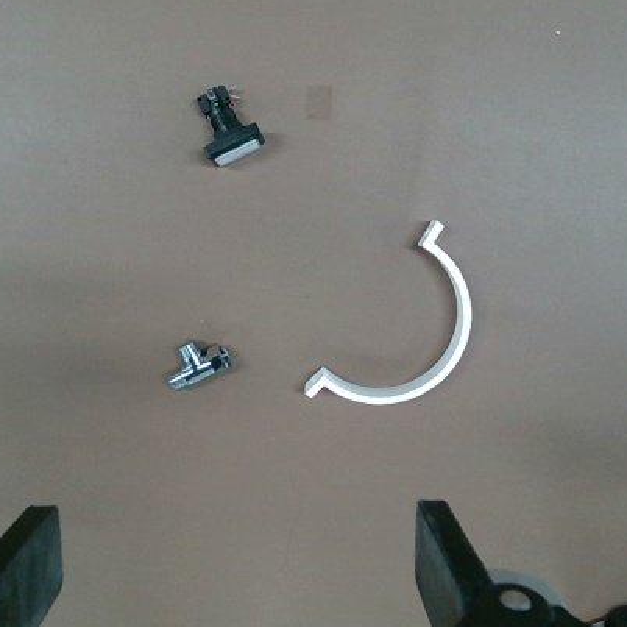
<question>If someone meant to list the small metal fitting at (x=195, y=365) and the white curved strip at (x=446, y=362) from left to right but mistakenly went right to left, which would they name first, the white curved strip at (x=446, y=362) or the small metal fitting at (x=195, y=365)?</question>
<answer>the white curved strip</answer>
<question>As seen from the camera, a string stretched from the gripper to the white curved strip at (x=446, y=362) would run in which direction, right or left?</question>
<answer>right</answer>
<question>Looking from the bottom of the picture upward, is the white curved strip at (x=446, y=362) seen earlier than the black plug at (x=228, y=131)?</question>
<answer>yes</answer>
